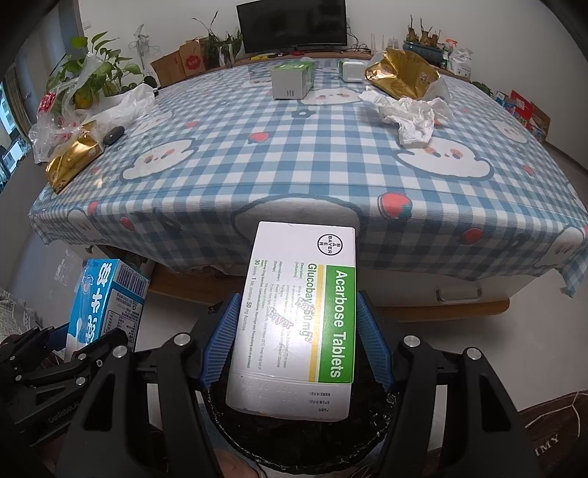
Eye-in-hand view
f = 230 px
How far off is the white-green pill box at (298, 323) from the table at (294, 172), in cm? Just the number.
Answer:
12.1
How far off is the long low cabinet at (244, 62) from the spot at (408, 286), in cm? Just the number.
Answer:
163.4
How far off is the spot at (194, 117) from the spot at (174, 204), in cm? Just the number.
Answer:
21.0
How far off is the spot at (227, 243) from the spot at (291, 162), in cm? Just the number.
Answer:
9.5
